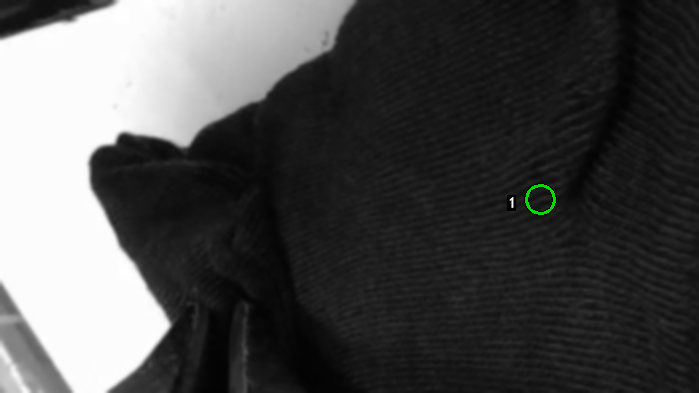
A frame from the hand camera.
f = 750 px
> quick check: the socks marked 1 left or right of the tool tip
right
